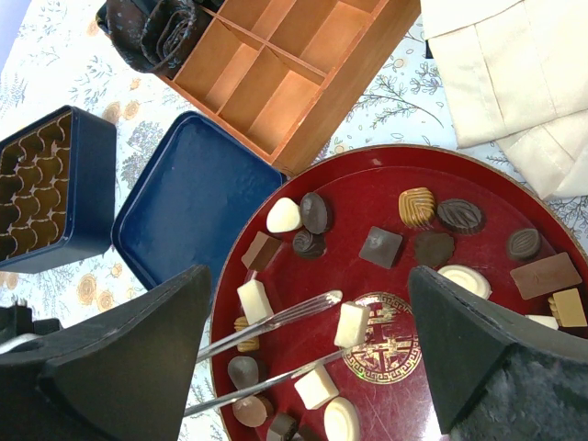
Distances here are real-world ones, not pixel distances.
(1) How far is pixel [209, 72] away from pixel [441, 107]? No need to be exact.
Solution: 26 cm
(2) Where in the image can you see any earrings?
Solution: not visible
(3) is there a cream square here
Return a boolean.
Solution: true
